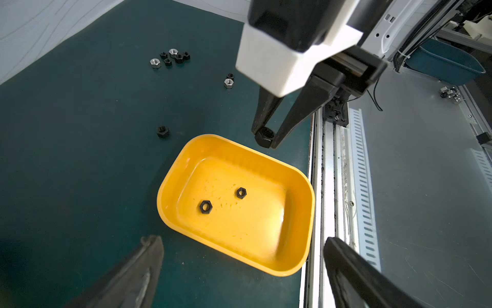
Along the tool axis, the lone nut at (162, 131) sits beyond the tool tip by 29.0 cm.
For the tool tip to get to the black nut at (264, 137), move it 2.2 cm to the right, 1.6 cm up and 10.6 cm forward.
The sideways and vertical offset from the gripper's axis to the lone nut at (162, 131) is 17.6 cm to the left and 5.0 cm down.
